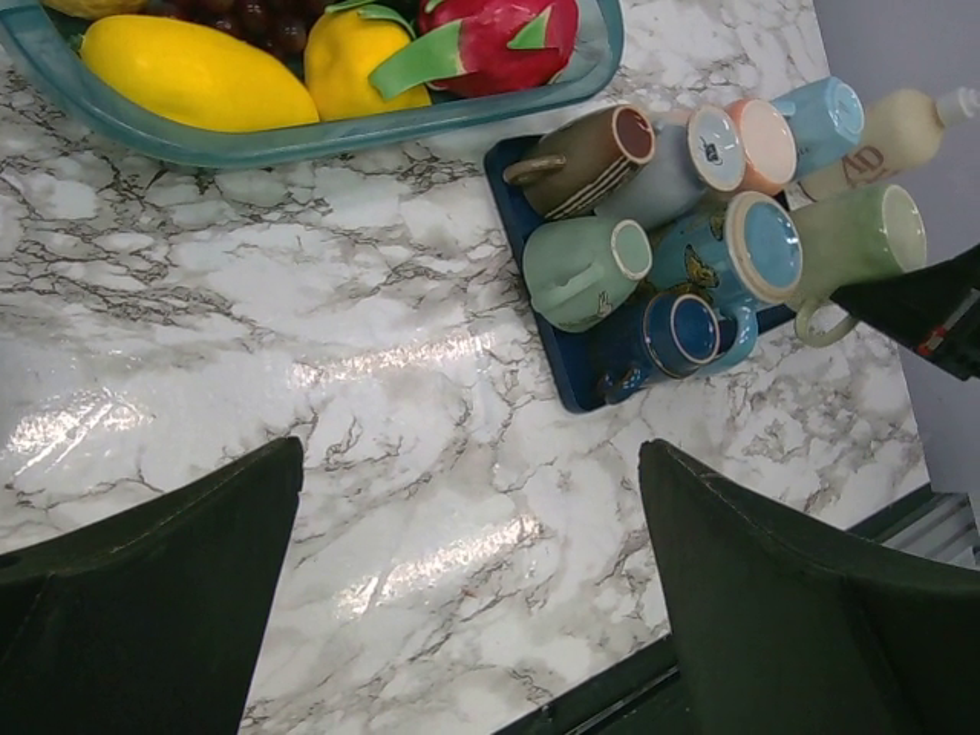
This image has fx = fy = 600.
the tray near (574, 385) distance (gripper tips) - 12.3 in
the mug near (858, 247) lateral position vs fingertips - right 10.8 in
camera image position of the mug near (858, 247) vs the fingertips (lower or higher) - higher
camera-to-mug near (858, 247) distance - 17.1 in
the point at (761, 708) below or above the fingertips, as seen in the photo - below
